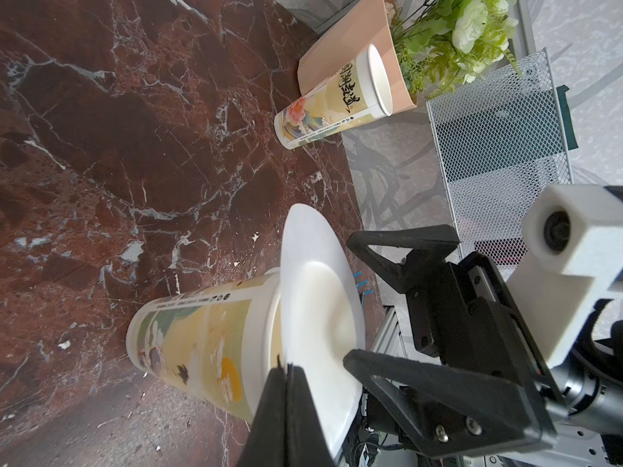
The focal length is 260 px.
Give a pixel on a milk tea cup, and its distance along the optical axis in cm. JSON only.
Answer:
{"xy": [197, 343], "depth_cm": 13.9}

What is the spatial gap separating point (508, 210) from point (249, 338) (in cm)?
61.0

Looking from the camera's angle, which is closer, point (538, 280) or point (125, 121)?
point (538, 280)

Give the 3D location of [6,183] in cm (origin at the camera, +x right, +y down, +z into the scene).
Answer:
(-20.6, -3.2, 15.7)

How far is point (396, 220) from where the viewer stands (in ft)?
2.434

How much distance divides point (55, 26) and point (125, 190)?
13.2cm

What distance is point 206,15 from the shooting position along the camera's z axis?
0.343 m

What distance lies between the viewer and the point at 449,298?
0.208m

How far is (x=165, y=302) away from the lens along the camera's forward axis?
0.638 feet

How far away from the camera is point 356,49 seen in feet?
1.456

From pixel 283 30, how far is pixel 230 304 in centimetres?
56.3

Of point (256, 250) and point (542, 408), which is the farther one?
point (256, 250)

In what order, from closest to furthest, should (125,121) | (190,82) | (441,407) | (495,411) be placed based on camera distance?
(495,411)
(441,407)
(125,121)
(190,82)

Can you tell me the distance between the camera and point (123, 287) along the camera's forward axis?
207mm

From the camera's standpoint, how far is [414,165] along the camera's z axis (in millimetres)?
693

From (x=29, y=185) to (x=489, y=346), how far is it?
0.313 m

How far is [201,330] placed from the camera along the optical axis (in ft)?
0.462

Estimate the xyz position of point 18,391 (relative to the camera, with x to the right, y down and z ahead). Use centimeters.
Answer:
(-18.6, 9.4, 14.8)
